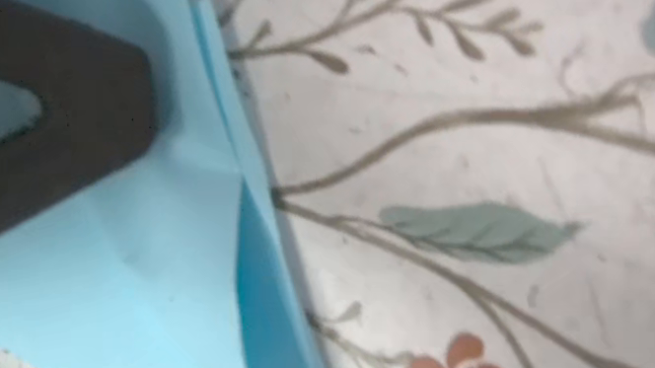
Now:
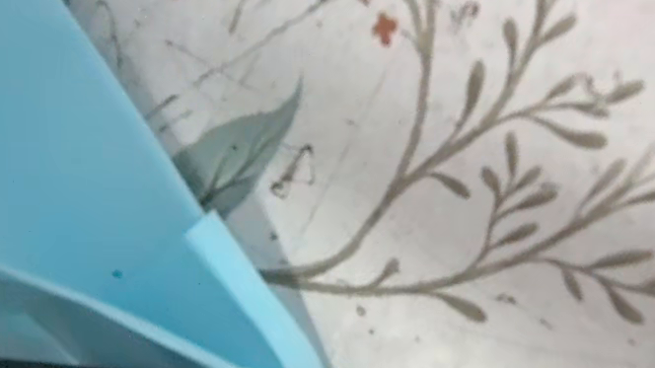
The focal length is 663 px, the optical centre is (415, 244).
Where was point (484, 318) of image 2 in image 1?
[346, 69]
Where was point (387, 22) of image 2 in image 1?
out of view
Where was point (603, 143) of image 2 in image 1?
out of view
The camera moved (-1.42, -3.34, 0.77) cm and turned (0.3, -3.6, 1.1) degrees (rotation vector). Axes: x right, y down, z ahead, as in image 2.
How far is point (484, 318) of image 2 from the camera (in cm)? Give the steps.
In image 1: (346, 69)
Lens distortion: small, but non-square pixels can throw off triangulation
Depth ≈ 9.2 cm
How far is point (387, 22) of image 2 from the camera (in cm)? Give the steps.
In image 1: out of view, so can't triangulate
Depth ≈ 9.4 cm
